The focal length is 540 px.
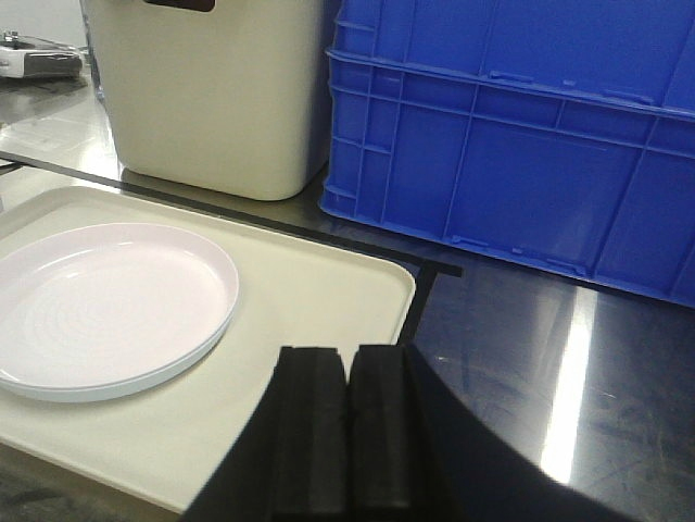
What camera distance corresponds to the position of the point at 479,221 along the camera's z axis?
505mm

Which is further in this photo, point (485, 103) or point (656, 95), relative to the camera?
point (485, 103)

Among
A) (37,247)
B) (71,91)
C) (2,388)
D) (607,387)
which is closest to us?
(2,388)

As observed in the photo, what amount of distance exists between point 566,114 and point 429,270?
0.173 m

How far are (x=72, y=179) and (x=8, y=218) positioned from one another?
109 mm

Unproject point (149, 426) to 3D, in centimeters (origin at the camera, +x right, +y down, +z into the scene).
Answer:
(-11.7, 10.8, 31.9)

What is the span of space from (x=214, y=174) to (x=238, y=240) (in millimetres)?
107

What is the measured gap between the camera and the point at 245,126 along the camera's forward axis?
1.736ft

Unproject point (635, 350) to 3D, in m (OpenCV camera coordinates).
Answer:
(0.223, 0.082, 0.421)

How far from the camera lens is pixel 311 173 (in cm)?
59.7

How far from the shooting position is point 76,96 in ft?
2.731

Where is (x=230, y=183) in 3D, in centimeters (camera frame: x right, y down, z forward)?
(-12.5, -6.5, 57.2)

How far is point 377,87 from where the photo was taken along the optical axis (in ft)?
1.568

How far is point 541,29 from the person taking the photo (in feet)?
1.349

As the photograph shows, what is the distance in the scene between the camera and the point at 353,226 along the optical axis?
0.545 meters

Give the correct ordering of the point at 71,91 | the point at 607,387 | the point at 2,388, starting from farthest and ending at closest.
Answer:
the point at 71,91 > the point at 607,387 > the point at 2,388

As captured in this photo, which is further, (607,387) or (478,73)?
(478,73)

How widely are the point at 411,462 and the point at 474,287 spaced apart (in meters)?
0.404

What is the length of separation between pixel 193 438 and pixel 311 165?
1.123ft

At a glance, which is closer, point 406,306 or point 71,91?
point 406,306

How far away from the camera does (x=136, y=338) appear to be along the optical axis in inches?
14.75

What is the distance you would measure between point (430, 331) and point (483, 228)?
0.136m

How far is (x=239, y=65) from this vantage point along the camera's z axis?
1.627ft
